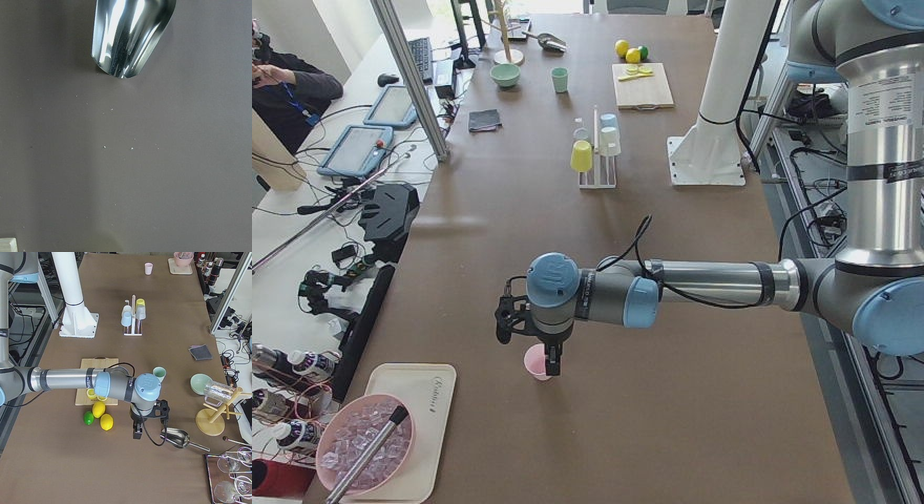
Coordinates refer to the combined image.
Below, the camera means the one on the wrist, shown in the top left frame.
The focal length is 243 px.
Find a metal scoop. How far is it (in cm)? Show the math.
Location: (129, 36)
Edge pixels: (92, 39), (159, 39)
Size in pixels = 159 − 92 = 67 px
True size ≈ 8.8 cm
Distance from the camera = focal length × true size / size in pixels = 243 × 8.8 / 67 = 31.9 cm
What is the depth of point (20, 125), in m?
0.348
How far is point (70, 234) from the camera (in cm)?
36.1
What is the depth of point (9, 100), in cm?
34.6
